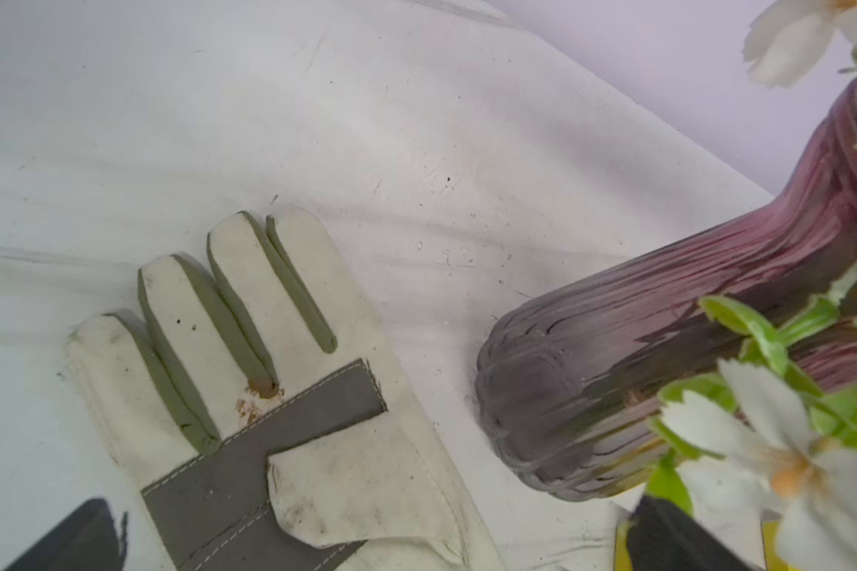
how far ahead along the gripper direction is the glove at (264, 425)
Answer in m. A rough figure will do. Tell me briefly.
0.13 m along the approach axis.
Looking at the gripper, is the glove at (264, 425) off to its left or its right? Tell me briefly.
That's left.
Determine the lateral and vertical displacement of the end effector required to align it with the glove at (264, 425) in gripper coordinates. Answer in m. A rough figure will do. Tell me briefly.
Move 0.06 m to the left and 0.11 m down.
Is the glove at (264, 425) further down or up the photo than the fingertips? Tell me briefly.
The glove at (264, 425) is further up in the photo.
